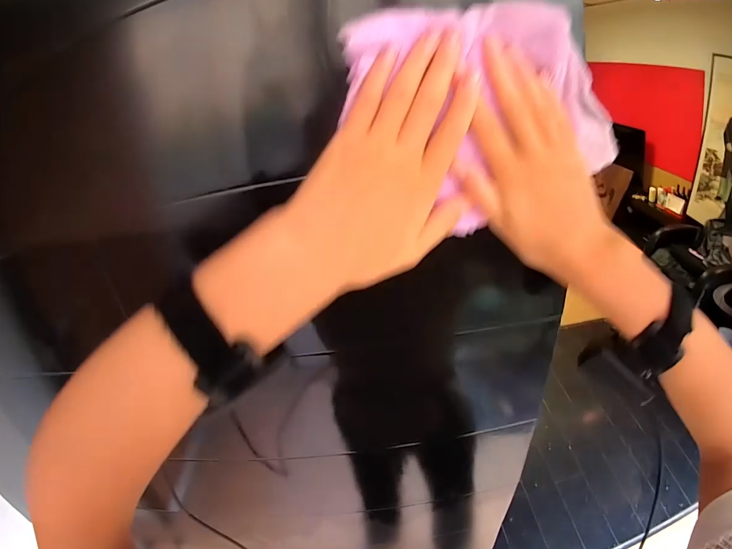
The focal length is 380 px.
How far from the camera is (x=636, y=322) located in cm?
20.2

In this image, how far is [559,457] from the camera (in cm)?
144.4

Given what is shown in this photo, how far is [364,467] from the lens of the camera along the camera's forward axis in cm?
92.2

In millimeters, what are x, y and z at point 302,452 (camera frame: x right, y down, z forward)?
(-169, 445, 871)

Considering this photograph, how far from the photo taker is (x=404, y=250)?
218 mm

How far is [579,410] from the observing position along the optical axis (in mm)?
1644

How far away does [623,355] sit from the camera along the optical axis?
227mm

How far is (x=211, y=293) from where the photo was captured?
0.159 metres

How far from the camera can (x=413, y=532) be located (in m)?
1.054

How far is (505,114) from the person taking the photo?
0.209 metres
